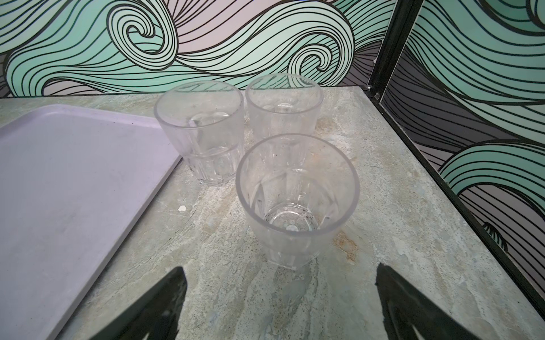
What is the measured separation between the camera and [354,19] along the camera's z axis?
373mm

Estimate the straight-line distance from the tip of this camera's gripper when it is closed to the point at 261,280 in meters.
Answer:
0.089

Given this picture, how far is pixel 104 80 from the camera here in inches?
15.29

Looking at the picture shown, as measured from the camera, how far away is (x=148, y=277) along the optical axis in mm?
168

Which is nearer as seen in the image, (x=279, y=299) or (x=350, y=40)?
(x=279, y=299)

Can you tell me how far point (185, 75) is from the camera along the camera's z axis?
40.2 centimetres

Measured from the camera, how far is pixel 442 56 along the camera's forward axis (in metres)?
0.311

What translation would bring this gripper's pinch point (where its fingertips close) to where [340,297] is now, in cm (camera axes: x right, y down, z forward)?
(5.3, 5.3, 6.9)

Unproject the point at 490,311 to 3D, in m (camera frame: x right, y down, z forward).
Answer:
(0.176, 0.114, 0.160)

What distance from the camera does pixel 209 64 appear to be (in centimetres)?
39.4

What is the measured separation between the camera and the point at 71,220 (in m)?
0.199

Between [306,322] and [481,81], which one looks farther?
[481,81]

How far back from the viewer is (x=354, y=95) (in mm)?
387

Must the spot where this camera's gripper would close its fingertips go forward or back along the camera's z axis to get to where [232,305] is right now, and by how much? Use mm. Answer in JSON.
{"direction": "forward", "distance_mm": 63}

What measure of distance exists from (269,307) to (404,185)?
20.9 cm

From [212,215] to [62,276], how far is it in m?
0.128

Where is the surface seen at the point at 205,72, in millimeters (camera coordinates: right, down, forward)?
(-156, -186, 404)

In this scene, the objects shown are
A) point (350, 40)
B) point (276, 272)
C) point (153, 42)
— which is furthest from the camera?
point (350, 40)

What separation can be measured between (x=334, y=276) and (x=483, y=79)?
0.315 meters

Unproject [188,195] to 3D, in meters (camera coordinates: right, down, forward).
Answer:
(-0.107, 0.032, 0.225)

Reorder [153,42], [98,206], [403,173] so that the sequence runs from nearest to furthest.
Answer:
1. [98,206]
2. [403,173]
3. [153,42]

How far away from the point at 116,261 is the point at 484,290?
13.08 inches

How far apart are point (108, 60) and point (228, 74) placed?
0.223 metres

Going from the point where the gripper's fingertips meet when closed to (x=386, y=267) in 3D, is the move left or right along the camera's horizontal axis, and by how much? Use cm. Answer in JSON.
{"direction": "right", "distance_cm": 5.2}

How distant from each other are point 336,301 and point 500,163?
0.892ft

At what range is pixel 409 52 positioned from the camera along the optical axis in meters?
0.373
